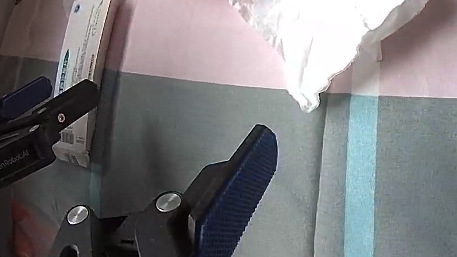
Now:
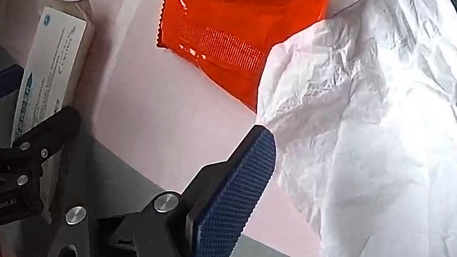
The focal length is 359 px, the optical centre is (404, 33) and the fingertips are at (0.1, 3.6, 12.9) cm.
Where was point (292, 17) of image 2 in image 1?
out of view
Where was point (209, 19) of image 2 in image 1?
out of view
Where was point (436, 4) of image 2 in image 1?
out of view
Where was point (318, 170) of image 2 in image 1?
[276, 10]
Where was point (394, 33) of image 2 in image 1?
out of view
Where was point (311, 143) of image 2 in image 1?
out of view
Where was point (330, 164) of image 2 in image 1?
[283, 1]
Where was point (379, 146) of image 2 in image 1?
out of view
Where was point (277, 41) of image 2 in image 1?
out of view
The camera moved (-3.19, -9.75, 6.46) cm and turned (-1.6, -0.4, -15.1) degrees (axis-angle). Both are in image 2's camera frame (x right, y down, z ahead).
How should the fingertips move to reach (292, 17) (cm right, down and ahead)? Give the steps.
In image 1: out of view, so can't triangulate
Estimated depth ~ 14.1 cm
Right of the camera ~ -4.6 cm
Down from the camera ~ -0.6 cm
From the fingertips = (right, down, depth) - fingertips = (-4.6, -0.6, 14.1) - (0.1, 3.6, 12.9) = (-4.7, -4.2, 1.2) cm
Would the fingertips close on that exact spot? no
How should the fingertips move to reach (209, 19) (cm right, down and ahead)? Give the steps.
In image 1: out of view, so can't triangulate
Estimated depth ~ 13.7 cm
Right of the camera ~ -8.3 cm
Down from the camera ~ -0.6 cm
From the fingertips = (right, down, depth) - fingertips = (-8.3, -0.6, 13.7) - (0.1, 3.6, 12.9) = (-8.4, -4.2, 0.8) cm
Would the fingertips close on that exact spot? no
